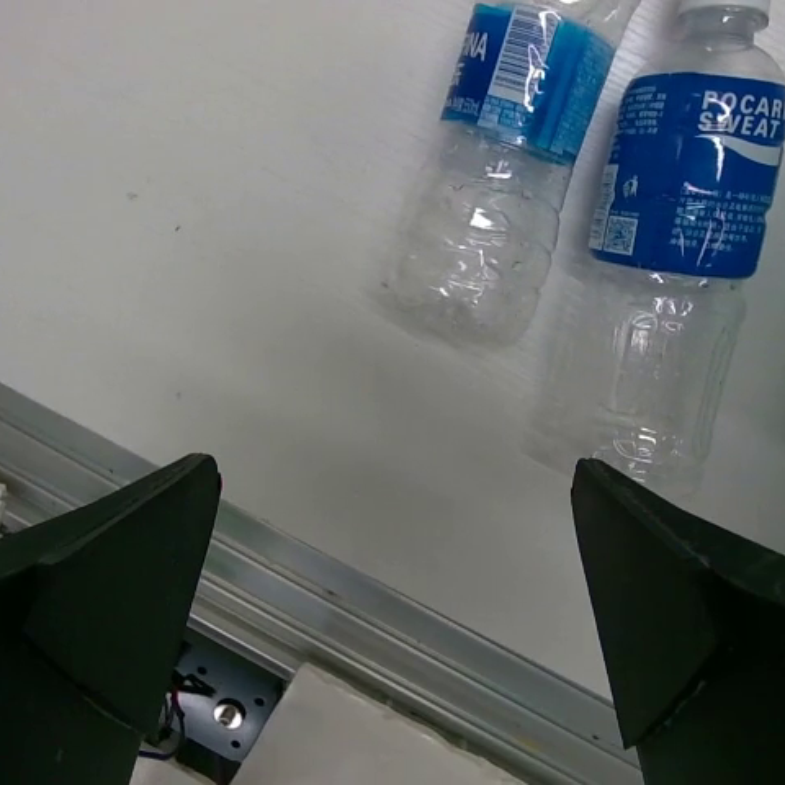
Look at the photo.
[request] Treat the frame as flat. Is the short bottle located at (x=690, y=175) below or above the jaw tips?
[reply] above
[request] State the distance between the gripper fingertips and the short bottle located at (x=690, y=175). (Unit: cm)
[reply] 16.2
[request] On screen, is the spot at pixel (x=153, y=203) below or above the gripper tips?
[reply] above
